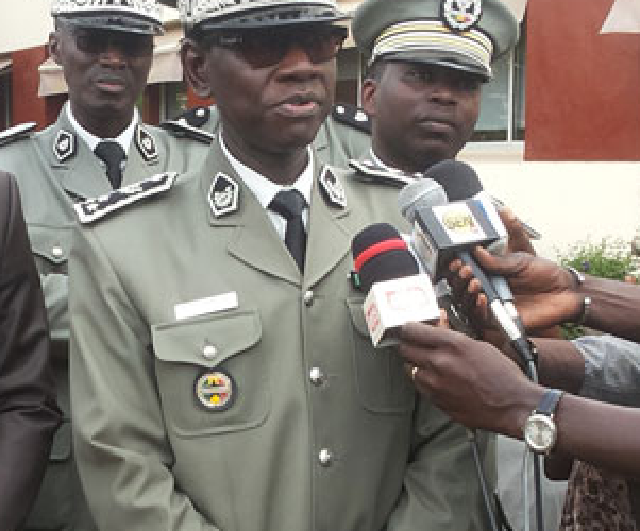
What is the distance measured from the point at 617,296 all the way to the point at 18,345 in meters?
1.10

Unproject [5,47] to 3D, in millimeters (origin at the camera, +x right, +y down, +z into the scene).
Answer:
(-3820, -2635, 17283)

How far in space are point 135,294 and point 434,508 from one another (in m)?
0.65

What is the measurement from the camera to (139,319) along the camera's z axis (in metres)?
2.44

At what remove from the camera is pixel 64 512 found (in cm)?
308

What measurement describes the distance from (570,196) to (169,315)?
23.2 ft

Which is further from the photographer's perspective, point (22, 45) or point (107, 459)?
point (22, 45)

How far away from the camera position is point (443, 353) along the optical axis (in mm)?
2113

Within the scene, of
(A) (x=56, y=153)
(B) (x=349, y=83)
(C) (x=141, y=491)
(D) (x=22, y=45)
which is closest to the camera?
(C) (x=141, y=491)

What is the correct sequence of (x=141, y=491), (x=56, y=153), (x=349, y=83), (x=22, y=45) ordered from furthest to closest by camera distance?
(x=22, y=45)
(x=349, y=83)
(x=56, y=153)
(x=141, y=491)

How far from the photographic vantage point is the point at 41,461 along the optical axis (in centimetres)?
259

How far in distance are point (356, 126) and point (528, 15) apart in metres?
5.45

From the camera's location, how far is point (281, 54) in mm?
2501

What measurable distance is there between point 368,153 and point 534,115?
5406mm

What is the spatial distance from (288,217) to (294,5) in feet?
1.23

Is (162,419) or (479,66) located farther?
(479,66)

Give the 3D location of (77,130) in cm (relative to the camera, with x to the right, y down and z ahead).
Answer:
(-61, -34, 359)

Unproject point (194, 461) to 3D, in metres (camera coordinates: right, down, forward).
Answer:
(-0.21, 0.33, 2.38)

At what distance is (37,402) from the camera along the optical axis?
260cm

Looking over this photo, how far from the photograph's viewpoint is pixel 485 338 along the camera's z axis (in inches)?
93.2

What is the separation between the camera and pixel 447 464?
2533 mm

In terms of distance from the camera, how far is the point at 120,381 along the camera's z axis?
7.89ft

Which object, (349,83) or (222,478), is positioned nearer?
(222,478)
